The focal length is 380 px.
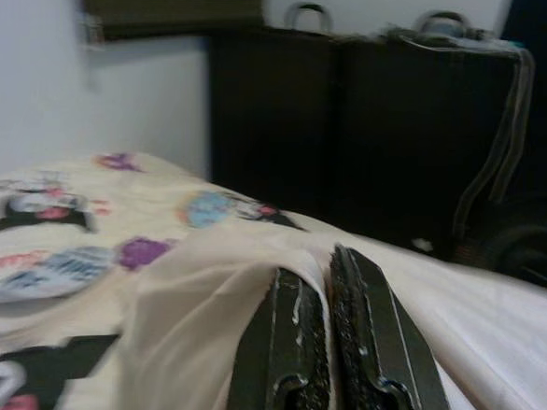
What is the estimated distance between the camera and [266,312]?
3.06 inches

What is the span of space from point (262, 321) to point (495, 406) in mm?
57

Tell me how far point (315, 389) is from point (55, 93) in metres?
0.979

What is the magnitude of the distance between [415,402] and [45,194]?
2.917 ft

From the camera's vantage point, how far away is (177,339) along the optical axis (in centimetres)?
14.5

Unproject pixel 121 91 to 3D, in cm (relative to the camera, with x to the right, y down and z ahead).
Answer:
(-40.6, -30.2, 101.1)

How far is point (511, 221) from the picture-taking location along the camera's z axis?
87.5cm

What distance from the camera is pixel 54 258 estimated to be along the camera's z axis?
647 mm

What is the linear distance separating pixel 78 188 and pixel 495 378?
0.888 metres

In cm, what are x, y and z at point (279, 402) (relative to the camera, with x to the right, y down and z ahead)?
(0.1, 3.3, 6.3)

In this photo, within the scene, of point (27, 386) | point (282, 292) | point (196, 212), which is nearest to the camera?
point (282, 292)

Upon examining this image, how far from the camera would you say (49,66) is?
0.833 m

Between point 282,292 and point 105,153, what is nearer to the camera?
point 282,292

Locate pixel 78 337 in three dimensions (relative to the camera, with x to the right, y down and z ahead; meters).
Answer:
(-0.264, 0.180, 0.514)

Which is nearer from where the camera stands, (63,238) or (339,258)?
(339,258)

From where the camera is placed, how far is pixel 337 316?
0.082 meters

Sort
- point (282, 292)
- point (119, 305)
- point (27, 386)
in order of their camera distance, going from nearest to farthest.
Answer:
point (282, 292) < point (27, 386) < point (119, 305)

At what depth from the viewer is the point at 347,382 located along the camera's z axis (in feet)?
0.227

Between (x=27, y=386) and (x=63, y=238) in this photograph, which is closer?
(x=27, y=386)

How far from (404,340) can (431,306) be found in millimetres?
47

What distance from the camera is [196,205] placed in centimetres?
84.3

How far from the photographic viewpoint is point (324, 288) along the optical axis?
0.300 feet

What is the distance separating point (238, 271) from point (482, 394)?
0.226 ft
